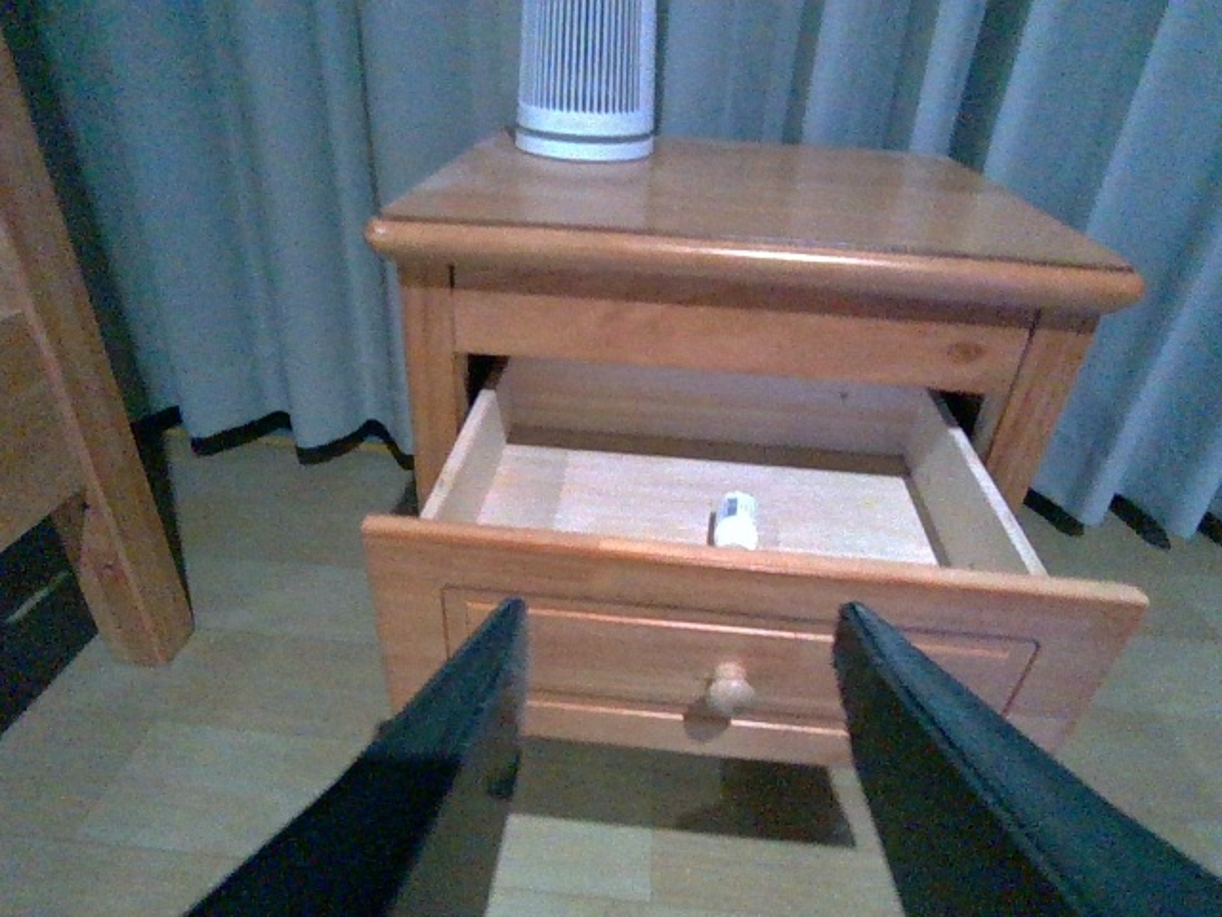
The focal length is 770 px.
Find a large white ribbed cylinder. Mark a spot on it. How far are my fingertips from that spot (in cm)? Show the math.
Where the fingertips would meet: at (677, 630), depth ≈ 10.2 cm
Large white ribbed cylinder: at (587, 48), depth ≈ 61.2 cm
Ahead = object depth − fingertip depth = 61.2 − 10.2 = 51.0 cm
Right of the fingertips ≈ -2.8 cm
Down from the fingertips ≈ -36.1 cm
Straight-line distance = √(ahead² + right² + down²) = √(51.0² + (-2.8)² + (-36.1)²) = 62.5 cm
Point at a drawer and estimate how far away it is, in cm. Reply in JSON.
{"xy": [587, 472], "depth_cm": 58.1}
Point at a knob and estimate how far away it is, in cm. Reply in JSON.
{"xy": [732, 692], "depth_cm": 37.7}
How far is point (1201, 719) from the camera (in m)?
0.768
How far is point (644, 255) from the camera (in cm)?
45.9
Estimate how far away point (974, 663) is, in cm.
37.1
